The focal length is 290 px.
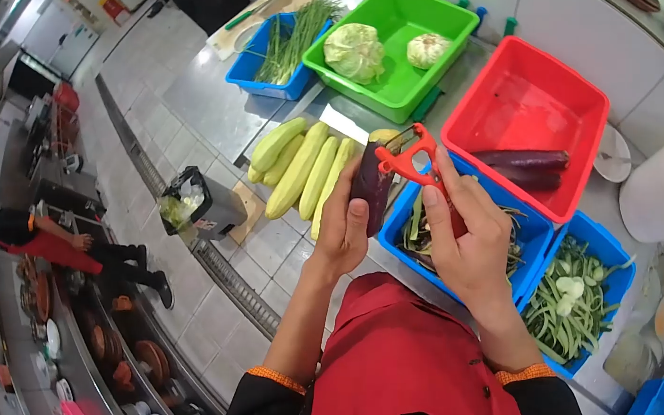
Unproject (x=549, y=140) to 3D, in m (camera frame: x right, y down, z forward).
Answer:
(0.534, -0.174, 0.558)

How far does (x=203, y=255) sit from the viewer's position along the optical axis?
6.059 ft

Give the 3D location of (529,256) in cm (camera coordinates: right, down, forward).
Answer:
(40.1, 9.8, 49.0)

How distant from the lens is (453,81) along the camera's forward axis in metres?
0.70

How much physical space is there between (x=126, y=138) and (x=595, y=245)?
3.60m

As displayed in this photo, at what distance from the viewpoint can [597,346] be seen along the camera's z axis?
13.96 inches

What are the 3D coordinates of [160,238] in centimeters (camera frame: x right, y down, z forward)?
(-137.2, 22.7, 201.0)

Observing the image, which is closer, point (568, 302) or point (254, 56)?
point (568, 302)

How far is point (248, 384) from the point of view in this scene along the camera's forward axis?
335 mm

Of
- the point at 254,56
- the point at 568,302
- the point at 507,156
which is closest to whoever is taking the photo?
the point at 568,302

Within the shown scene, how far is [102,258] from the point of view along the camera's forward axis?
6.639 feet

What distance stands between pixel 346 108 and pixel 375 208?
0.55 m

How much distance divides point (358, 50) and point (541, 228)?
0.60 metres

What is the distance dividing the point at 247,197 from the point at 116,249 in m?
1.49

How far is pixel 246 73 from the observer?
0.78 meters

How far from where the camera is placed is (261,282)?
1630 mm

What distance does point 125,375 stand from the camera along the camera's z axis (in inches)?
43.84

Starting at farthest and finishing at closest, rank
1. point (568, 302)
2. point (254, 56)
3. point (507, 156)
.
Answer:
1. point (254, 56)
2. point (507, 156)
3. point (568, 302)

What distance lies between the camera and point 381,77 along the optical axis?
0.73 m

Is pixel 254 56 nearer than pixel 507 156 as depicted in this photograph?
No

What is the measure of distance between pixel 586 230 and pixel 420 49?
1.955 ft

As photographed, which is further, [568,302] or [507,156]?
[507,156]

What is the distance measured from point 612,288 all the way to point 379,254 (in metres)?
0.58
